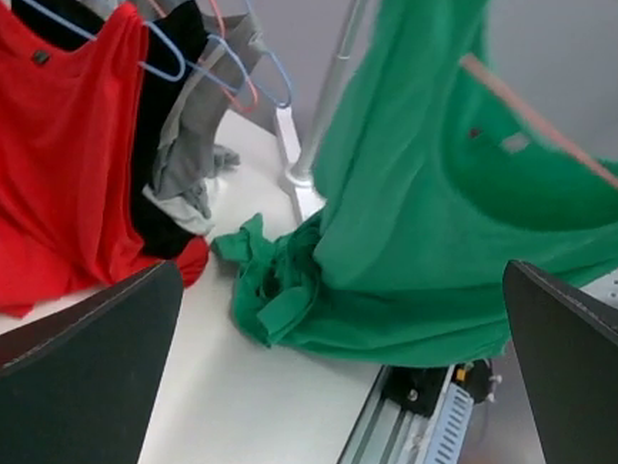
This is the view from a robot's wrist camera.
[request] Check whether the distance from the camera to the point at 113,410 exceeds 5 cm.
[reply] Yes
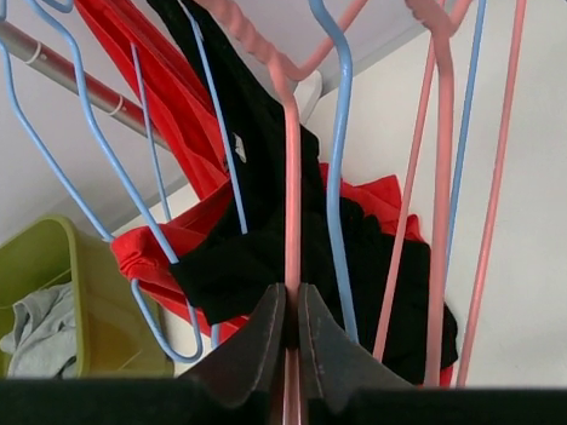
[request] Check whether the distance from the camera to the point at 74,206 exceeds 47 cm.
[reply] Yes
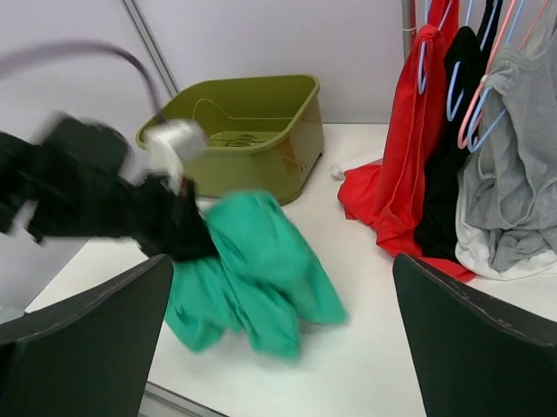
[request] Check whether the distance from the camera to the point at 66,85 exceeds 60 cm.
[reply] Yes
